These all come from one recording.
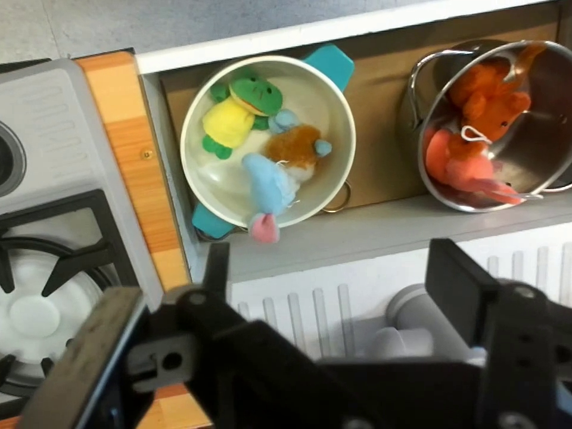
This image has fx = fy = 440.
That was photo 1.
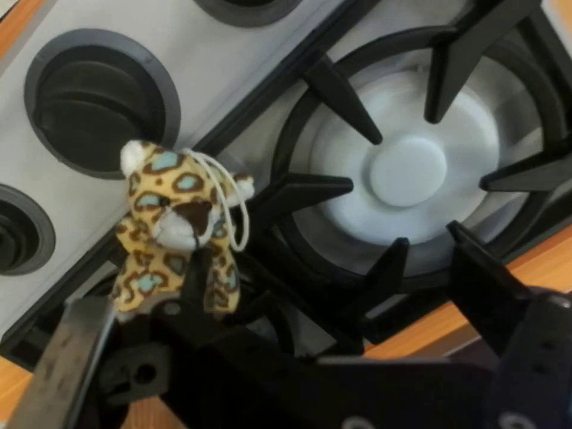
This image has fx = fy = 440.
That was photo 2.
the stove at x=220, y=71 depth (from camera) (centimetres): 16.1
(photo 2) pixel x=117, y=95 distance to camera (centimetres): 15.3
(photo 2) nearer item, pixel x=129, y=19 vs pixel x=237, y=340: pixel x=237, y=340
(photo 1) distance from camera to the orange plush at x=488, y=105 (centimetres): 34.9
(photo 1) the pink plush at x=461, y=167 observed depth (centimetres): 35.6
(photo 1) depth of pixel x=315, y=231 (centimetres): 37.0
